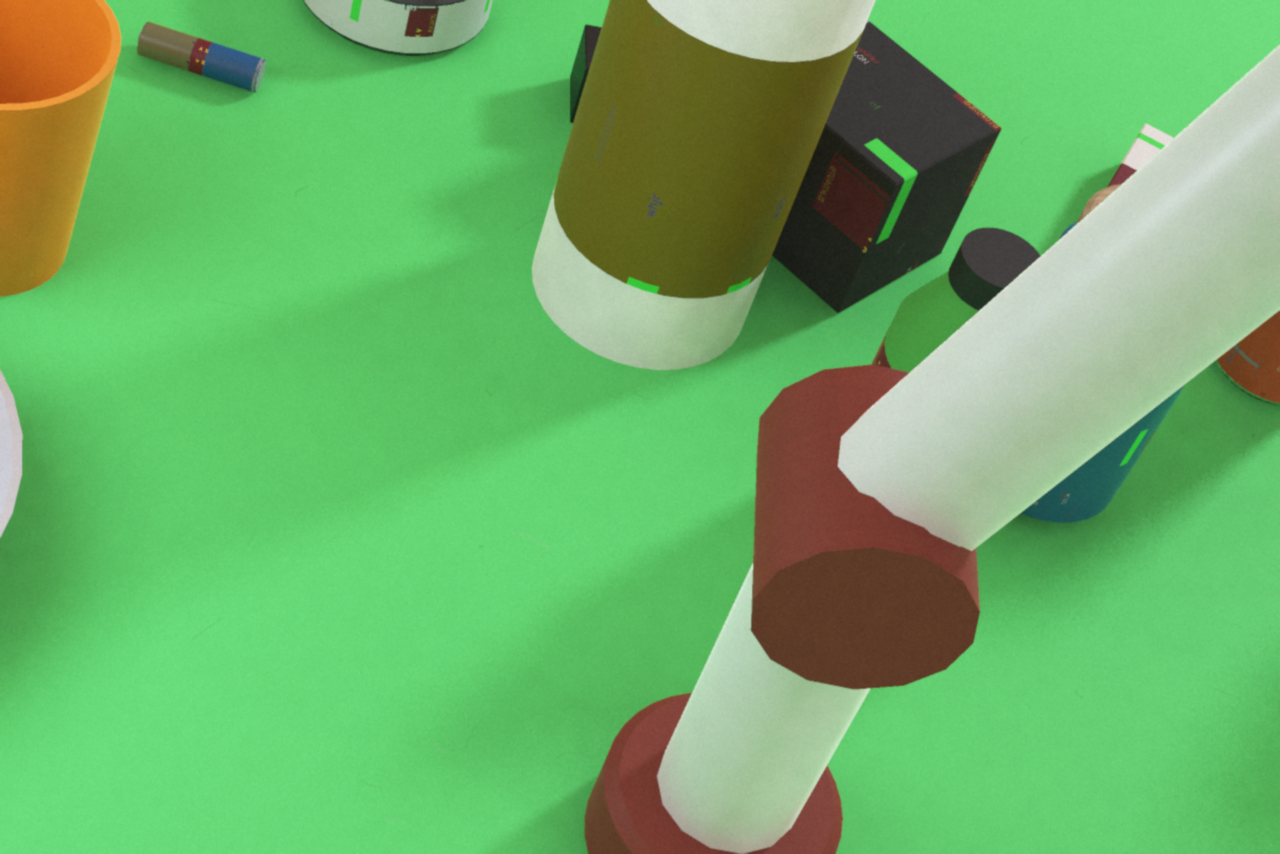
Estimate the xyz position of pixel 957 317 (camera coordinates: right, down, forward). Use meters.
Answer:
(0.108, -0.037, 0.742)

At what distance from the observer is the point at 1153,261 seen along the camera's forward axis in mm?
488

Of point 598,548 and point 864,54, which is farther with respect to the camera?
point 864,54

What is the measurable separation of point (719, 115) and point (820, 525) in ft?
0.787

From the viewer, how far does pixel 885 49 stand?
894 mm

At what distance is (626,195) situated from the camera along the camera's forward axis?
786 millimetres

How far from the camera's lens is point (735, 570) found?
2.578ft

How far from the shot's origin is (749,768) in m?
0.632

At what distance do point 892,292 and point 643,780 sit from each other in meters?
0.305

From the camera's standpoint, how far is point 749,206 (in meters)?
0.785

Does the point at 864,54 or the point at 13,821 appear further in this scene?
the point at 864,54

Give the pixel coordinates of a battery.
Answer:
[201, 56]

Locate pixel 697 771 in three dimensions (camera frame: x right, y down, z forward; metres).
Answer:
(0.017, 0.102, 0.647)

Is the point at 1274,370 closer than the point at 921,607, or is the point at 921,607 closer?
the point at 921,607

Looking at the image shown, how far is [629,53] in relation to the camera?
75.4 cm

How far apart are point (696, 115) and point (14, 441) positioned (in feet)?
0.828

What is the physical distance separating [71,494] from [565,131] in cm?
28.9

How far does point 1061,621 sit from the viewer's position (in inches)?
31.85
